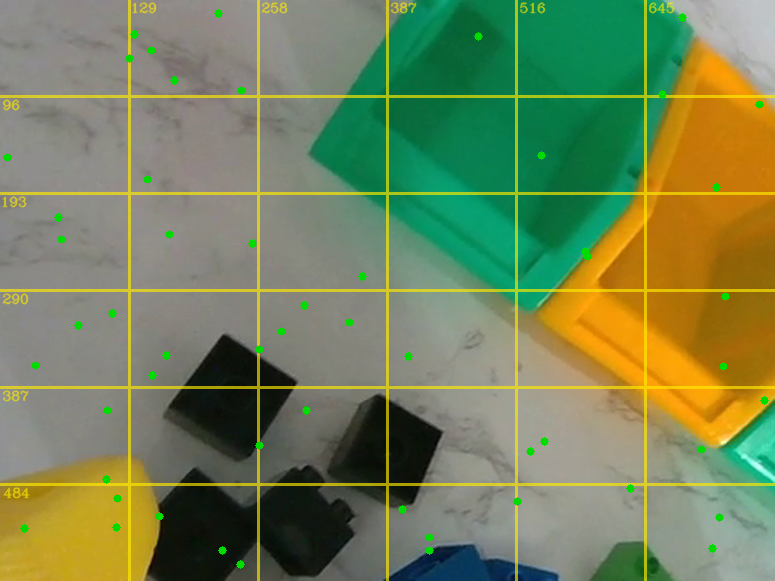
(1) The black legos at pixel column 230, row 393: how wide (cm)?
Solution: 3.1 cm
